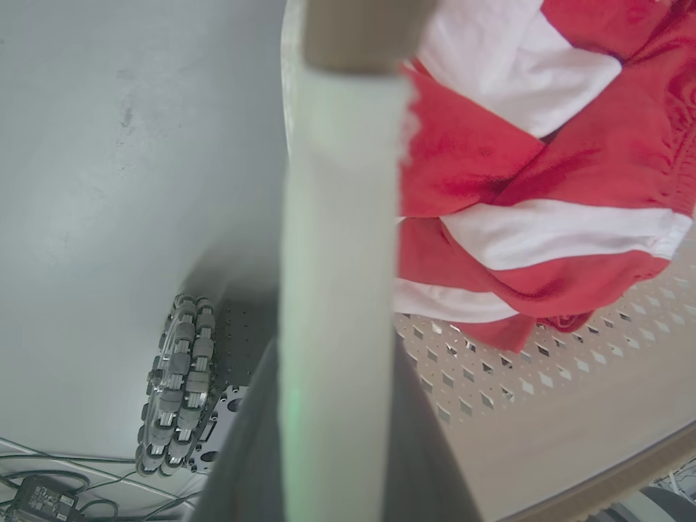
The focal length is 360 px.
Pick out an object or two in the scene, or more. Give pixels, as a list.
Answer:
- pale white plastic side handle (336,218)

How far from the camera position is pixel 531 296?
18.1 centimetres

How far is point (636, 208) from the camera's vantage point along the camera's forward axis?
16.7 centimetres

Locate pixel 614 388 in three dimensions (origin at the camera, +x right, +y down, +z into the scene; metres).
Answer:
(0.138, 0.066, 0.183)

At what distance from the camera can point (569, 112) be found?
0.162 meters

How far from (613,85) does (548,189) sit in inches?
2.41

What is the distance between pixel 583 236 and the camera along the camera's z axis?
0.169m

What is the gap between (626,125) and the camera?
6.36 inches

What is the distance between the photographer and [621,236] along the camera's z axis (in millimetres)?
171

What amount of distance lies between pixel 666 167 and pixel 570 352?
0.107 meters

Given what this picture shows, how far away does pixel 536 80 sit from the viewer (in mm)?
159

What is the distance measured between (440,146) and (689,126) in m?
0.136

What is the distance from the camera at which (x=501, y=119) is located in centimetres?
15.7

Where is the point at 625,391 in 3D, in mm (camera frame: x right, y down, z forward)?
(142, 67, 180)

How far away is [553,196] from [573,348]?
0.306 feet
